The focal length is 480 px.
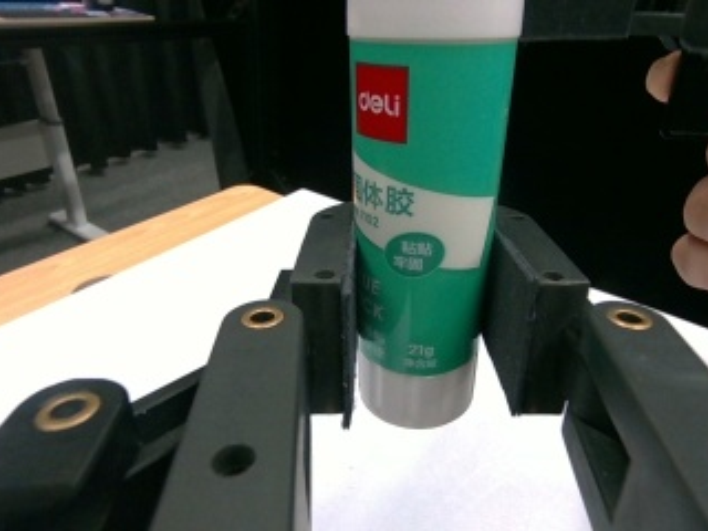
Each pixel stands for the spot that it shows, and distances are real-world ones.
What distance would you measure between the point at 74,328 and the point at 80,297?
3.9cm

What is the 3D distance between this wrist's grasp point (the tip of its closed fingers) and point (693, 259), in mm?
117

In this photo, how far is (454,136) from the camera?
79 mm

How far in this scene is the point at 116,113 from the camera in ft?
7.159

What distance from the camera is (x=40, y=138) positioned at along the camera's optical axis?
1573mm

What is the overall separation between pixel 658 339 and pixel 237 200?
1.830 ft

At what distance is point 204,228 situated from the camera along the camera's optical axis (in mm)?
519

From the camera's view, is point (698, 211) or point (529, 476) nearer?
point (698, 211)

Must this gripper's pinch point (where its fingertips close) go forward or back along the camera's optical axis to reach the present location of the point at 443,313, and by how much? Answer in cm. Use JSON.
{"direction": "back", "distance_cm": 1.8}

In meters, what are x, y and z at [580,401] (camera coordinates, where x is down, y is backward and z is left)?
(0.023, -0.077, -0.038)

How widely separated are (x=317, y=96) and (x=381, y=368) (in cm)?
132.1

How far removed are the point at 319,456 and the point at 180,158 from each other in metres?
2.424

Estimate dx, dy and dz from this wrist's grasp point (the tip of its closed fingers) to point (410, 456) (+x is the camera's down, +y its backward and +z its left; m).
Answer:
(0.101, -0.156, -0.015)

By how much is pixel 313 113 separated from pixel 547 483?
125.3 cm

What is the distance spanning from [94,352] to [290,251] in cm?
18.7

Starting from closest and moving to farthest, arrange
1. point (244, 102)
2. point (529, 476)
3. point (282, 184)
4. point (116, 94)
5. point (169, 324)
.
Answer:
1. point (529, 476)
2. point (169, 324)
3. point (244, 102)
4. point (282, 184)
5. point (116, 94)

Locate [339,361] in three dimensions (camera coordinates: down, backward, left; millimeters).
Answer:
(17, -84, 2)

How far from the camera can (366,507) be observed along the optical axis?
240mm

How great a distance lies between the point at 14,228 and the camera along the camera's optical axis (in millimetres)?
1775

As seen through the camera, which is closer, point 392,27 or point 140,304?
point 392,27

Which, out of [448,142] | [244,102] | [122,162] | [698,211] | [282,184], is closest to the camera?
[448,142]

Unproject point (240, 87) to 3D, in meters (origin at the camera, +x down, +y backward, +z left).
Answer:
(-0.510, -1.387, 0.324)

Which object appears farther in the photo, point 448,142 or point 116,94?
point 116,94

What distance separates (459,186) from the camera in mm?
83

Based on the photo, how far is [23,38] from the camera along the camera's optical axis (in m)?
0.963

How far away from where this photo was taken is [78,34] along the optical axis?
1036 millimetres

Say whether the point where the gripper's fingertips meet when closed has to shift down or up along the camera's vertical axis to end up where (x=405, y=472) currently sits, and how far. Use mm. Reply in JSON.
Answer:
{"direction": "down", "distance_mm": 106}
